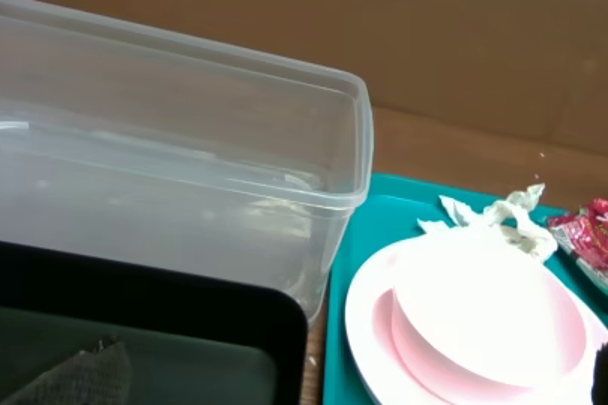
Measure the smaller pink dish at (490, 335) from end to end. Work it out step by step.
Real size ≈ 11.1 cm
Edges: (444, 233), (519, 397)
Size in pixels = √((519 - 444)² + (397 - 233)²) = 180 px
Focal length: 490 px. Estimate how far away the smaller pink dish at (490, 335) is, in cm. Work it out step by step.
Distance from the camera = focal length · real size / size in pixels = 490 · 11.1 / 180 = 30.2 cm
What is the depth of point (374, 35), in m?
0.579
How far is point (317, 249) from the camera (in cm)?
27.6
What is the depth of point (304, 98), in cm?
39.7
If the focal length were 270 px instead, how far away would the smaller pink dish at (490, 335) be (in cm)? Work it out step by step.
Distance from the camera = focal length · real size / size in pixels = 270 · 11.1 / 180 = 16.6 cm
